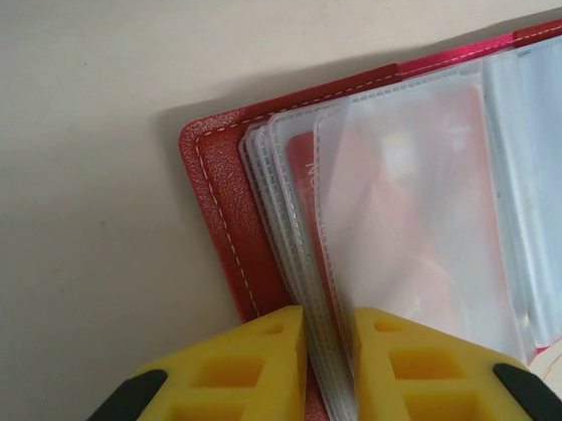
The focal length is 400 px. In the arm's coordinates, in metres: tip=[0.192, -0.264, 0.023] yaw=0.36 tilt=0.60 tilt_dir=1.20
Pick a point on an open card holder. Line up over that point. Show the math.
Open card holder: pixel (223, 210)
Where the gripper would land: (327, 324)
Error right in the image ≈ -0.023 m
Error up in the image ≈ 0.028 m
Image right, in the arm's axes = (cos(yaw), sin(yaw)) = (cos(0.36), sin(0.36)) = (0.936, 0.352)
Image up, in the arm's axes = (-sin(yaw), cos(yaw)) = (-0.352, 0.936)
Move = error right × image right + error up × image up = -0.023 × (0.936, 0.352) + 0.028 × (-0.352, 0.936) = (-0.031, 0.018) m
Target = tip + move = (0.192, -0.264) + (-0.031, 0.018) = (0.161, -0.246) m
Length of the move = √((-0.031)² + 0.018²) = 0.036 m
Already lined up (within 0.02 m)? 0.036 ≥ 0.02, so no
